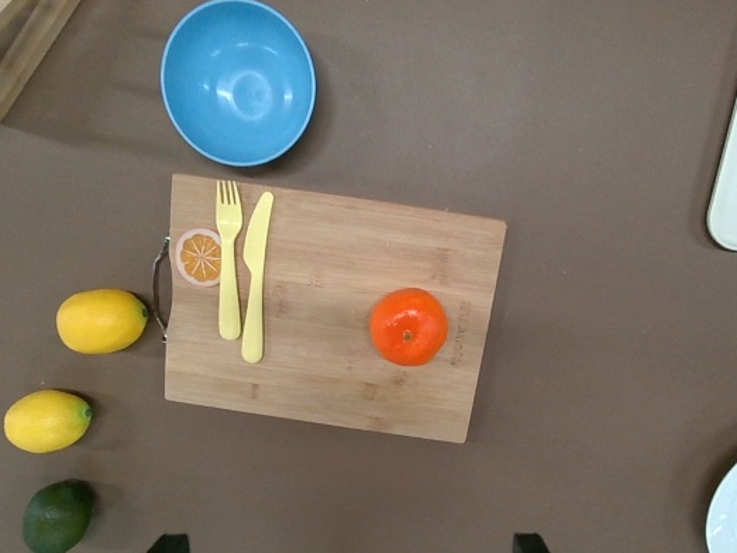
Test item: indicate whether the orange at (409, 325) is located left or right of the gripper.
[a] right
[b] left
[a]
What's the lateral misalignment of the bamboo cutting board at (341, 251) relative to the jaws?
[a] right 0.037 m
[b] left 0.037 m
[b]
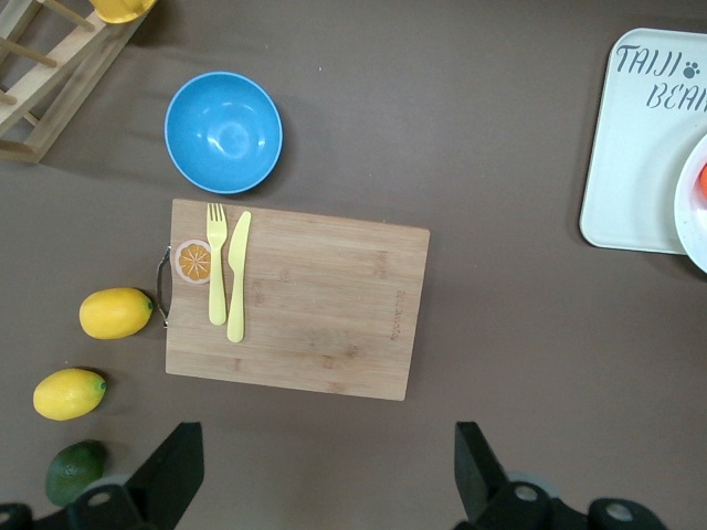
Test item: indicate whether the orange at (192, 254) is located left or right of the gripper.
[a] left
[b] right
[a]
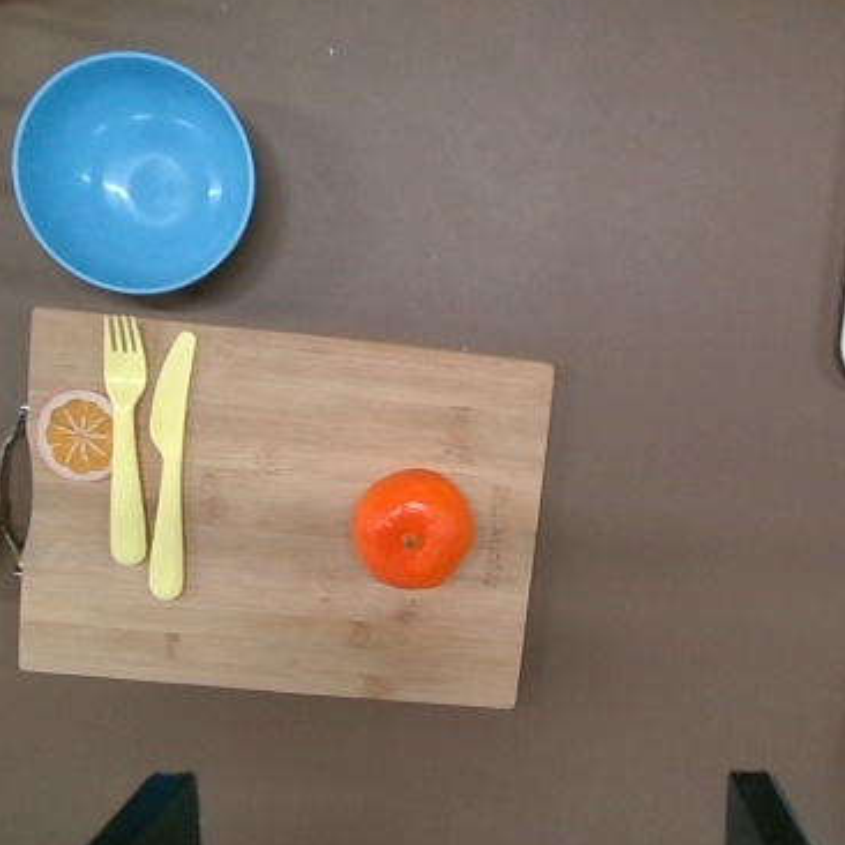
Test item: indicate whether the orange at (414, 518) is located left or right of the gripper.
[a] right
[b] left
[b]
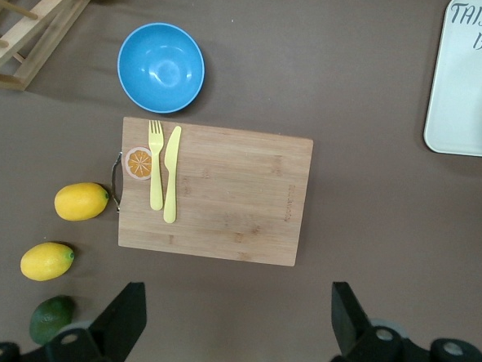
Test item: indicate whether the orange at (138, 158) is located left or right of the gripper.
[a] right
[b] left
[b]
